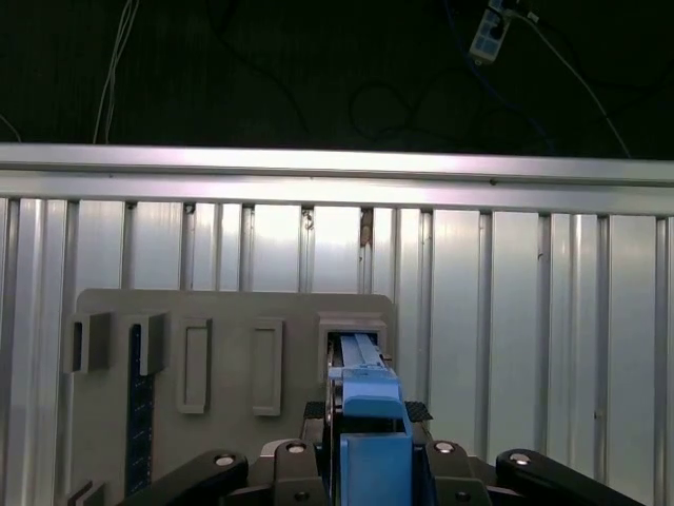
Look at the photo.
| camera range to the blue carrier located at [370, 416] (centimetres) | 12.0 |
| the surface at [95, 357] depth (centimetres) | 25.9 |
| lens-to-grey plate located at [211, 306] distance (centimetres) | 27.0 |
